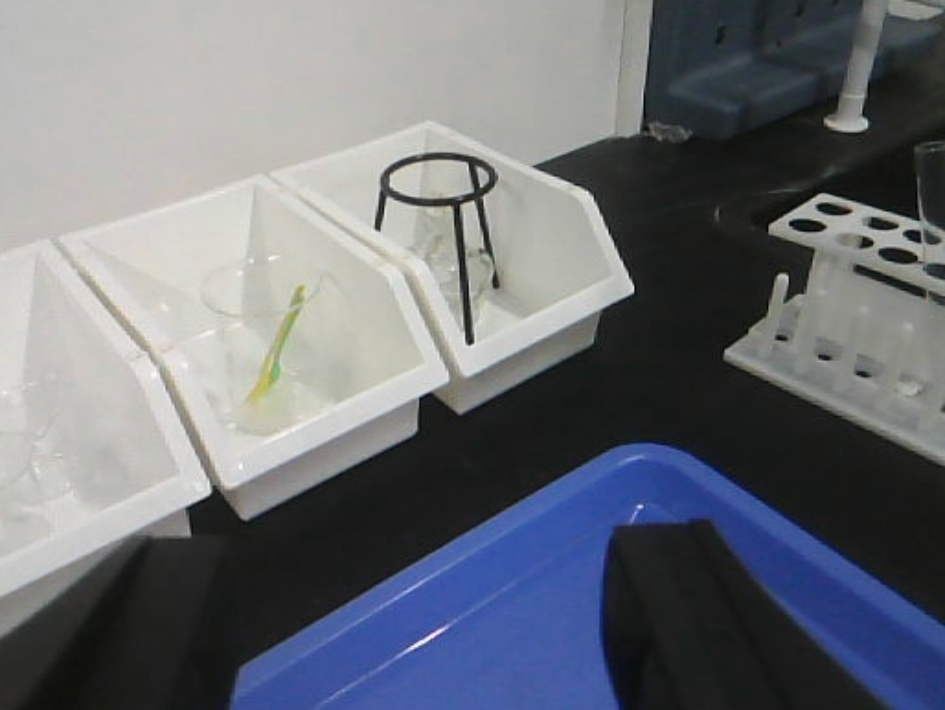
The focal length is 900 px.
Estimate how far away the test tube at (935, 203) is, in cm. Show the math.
True span ≈ 8.2 cm
Edge pixels: (931, 142), (941, 278)
Span in pixels = √((941 - 931)² + (278 - 142)²) = 136 px
Distance = focal length × true span / span in pixels = 900 × 8.2 / 136 = 54.3 cm
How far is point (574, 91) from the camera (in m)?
0.930
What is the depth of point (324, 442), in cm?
52.4
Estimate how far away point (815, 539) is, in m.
0.476
